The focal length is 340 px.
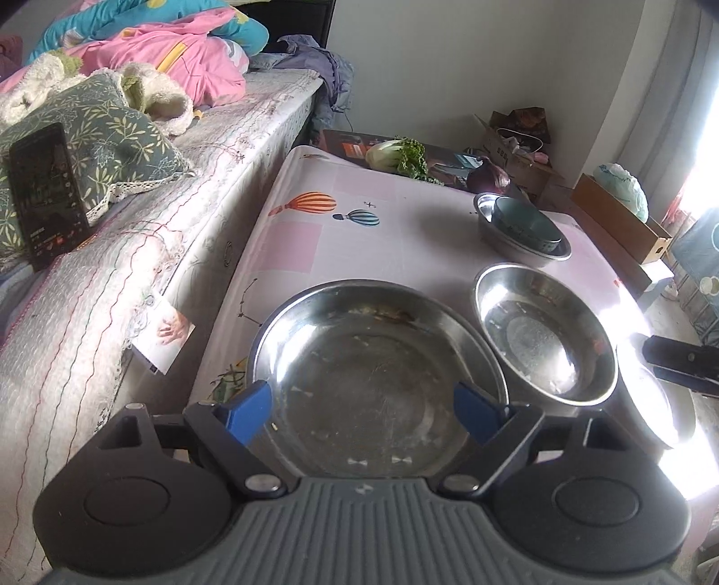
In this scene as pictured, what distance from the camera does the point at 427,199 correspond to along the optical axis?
0.530m

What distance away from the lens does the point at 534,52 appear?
133.8 cm

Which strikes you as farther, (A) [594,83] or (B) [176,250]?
(A) [594,83]

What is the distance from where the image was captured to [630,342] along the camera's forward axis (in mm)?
343

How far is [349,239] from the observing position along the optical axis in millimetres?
406

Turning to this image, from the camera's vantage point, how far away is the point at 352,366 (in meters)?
0.276

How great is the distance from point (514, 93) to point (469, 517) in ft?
7.168

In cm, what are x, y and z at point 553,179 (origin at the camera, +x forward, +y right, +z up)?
(150.3, 103.2, 68.8)

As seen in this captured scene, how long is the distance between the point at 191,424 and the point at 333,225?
14.42 inches

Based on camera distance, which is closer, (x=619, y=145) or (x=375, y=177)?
(x=375, y=177)

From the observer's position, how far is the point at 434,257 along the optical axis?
0.415 metres

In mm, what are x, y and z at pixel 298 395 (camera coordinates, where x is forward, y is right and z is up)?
(246, -49, -67)

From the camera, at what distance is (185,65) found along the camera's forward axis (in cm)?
47.9

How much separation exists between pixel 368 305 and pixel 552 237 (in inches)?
12.59

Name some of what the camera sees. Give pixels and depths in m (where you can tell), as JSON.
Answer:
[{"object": "pink tablecloth", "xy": [351, 234], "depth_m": 0.413}, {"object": "bed", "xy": [135, 279], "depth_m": 0.214}, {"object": "wide steel plate", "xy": [369, 383], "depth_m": 0.269}, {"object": "dark phone", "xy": [45, 194]}]

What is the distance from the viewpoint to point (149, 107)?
0.406 m

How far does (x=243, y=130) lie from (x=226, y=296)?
1.123ft

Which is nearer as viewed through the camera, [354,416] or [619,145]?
[354,416]
